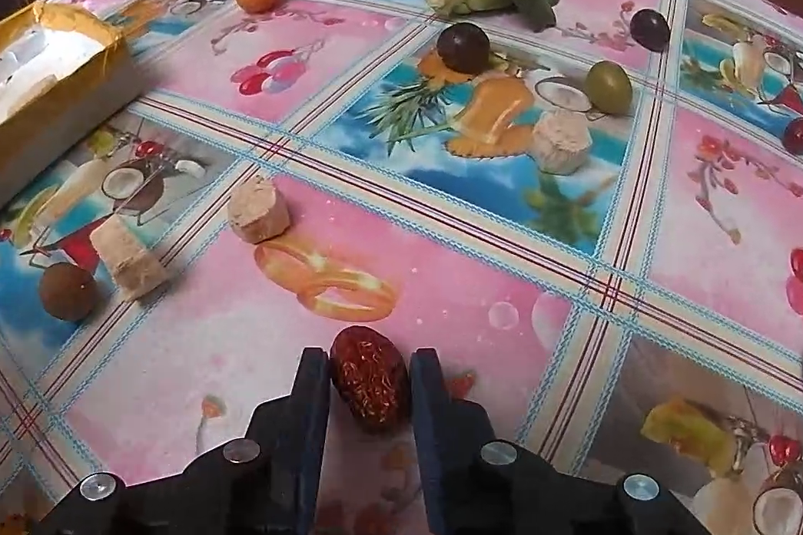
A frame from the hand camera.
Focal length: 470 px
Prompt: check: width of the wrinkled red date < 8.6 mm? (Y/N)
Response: N

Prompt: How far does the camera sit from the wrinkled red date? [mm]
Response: about 119 mm

